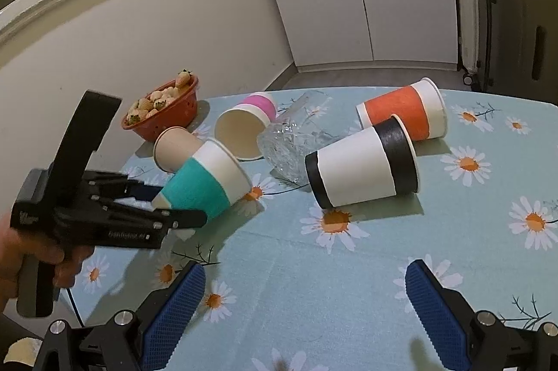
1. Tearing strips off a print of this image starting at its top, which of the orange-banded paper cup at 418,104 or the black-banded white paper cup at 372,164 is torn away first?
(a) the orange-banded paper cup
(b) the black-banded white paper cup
(a)
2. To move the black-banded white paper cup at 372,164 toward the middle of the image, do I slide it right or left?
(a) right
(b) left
(b)
